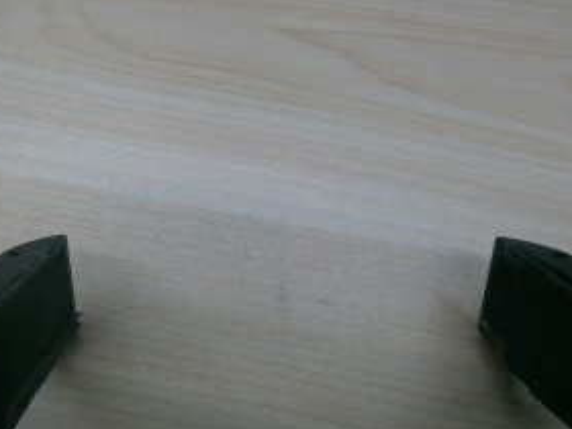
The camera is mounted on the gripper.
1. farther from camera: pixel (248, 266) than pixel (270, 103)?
no
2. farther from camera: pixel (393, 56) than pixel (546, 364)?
yes
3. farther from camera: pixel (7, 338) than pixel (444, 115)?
no
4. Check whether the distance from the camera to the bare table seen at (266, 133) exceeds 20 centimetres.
no
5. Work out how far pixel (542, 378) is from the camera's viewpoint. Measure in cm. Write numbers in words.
eight centimetres
